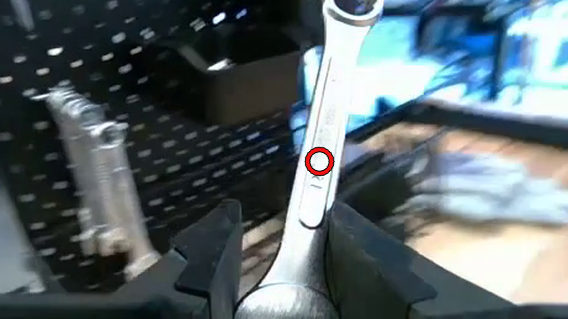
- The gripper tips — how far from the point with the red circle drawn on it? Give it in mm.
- roughly 22 mm
